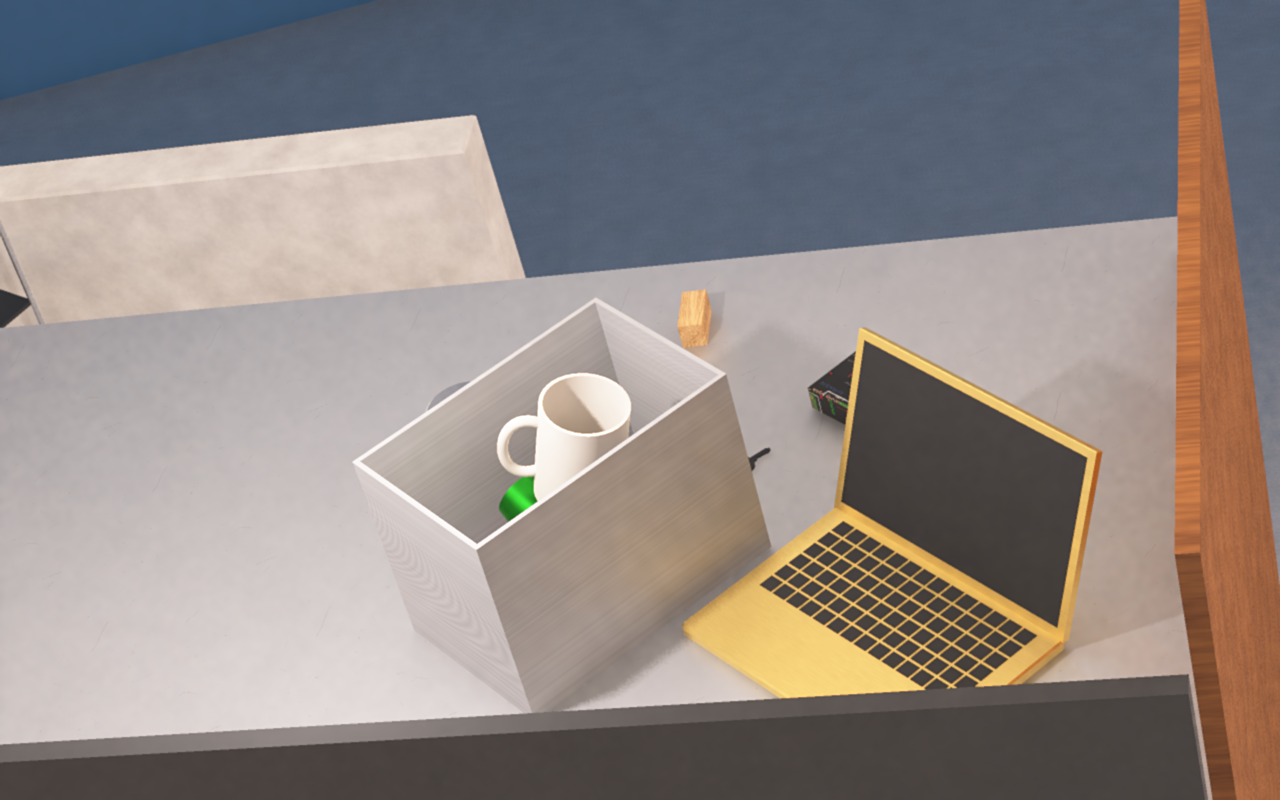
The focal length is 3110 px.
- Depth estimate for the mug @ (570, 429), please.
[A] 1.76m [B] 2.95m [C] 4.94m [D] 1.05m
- [B] 2.95m
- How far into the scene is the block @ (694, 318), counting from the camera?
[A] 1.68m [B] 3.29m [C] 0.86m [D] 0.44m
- [B] 3.29m
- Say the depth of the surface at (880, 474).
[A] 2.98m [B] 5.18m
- [A] 2.98m
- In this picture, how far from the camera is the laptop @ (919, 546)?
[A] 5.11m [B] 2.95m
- [B] 2.95m
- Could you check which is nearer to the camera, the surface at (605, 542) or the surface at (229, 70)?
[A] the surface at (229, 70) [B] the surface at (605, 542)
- [B] the surface at (605, 542)
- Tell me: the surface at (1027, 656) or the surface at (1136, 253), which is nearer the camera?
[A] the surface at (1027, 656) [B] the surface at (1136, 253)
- [A] the surface at (1027, 656)
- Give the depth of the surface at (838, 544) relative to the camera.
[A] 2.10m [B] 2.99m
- [B] 2.99m
